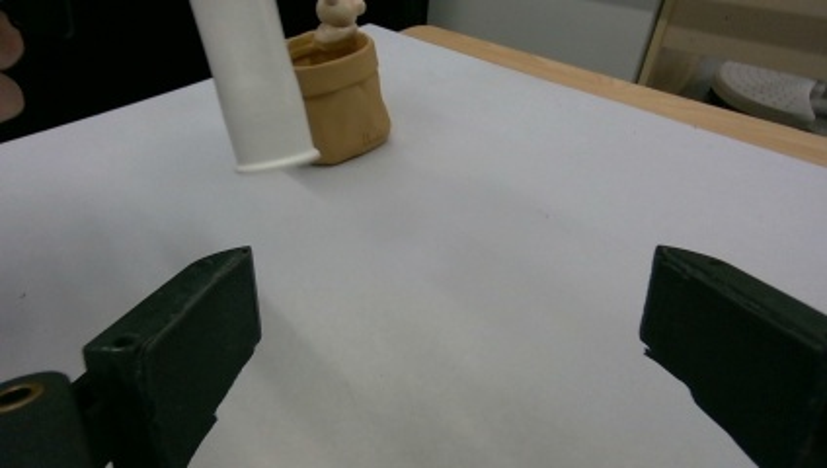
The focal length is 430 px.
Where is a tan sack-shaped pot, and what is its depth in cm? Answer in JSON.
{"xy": [336, 73], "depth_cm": 27.3}
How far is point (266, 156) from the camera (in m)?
0.12
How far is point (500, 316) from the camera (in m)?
0.21
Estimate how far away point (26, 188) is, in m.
0.31
